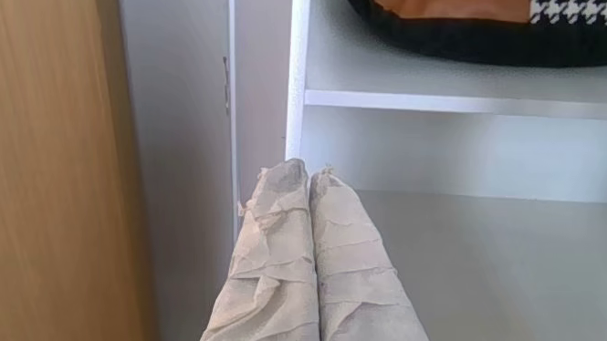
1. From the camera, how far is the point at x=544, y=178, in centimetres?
126.4 cm.
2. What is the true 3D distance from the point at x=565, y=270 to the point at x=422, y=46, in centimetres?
63.1 cm.
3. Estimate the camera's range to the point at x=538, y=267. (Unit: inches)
43.4 in.
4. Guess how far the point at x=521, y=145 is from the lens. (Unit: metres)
1.228 m.
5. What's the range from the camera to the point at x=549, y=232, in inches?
46.9 in.
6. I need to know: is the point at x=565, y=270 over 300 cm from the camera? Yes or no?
No.
